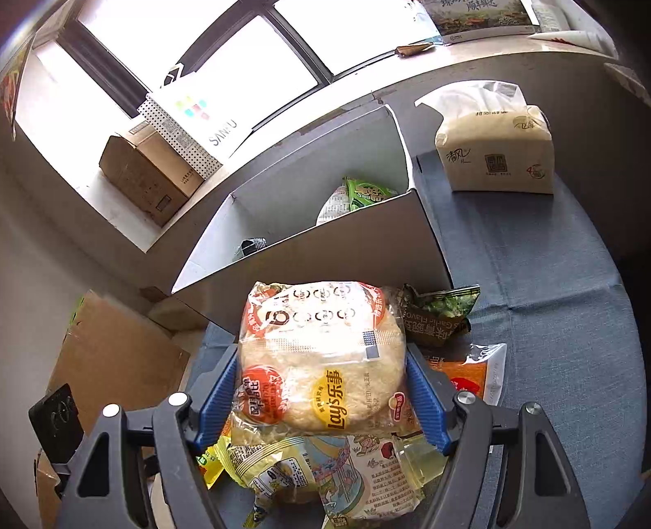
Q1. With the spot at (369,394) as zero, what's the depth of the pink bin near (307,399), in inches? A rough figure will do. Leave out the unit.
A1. No pink bin in this image.

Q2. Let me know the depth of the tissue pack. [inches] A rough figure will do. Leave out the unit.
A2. 8

